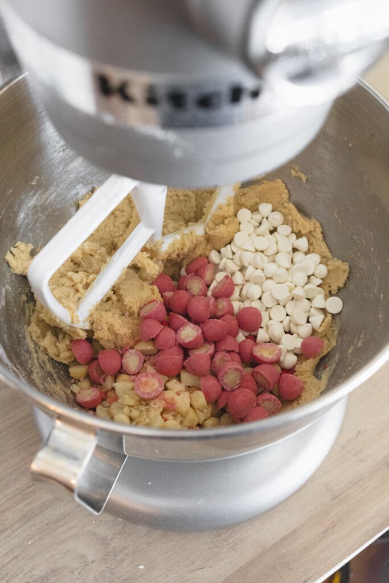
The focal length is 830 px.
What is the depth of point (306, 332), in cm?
59.0
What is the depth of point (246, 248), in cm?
62.2
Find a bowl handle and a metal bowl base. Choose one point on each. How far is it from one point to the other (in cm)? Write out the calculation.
Bowl handle: pixel (78, 464), depth ≈ 41.5 cm
Metal bowl base: pixel (218, 481), depth ≈ 51.9 cm
Difference in the image plane ≈ 8.0 cm
Depth difference = 51.9 − 41.5 = 10.4 cm
Straight-line distance = √(difference in the image plane² + depth difference²) = √(8.0² + 10.4²) = 13.1 cm
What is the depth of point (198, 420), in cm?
54.1
